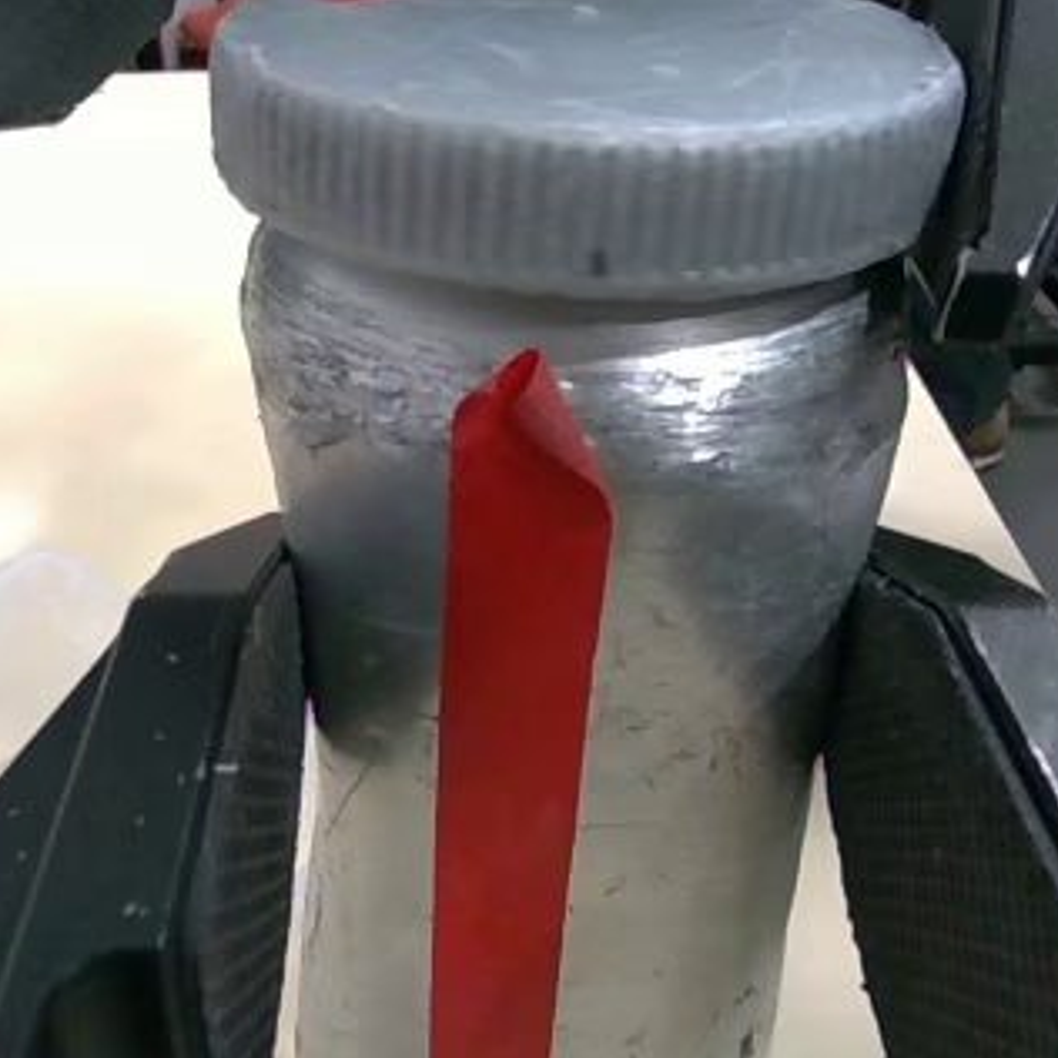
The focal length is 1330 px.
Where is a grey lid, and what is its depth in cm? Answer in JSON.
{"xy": [544, 122], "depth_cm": 6.6}
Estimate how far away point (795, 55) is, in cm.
7.9
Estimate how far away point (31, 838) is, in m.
0.066
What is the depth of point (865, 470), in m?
0.081
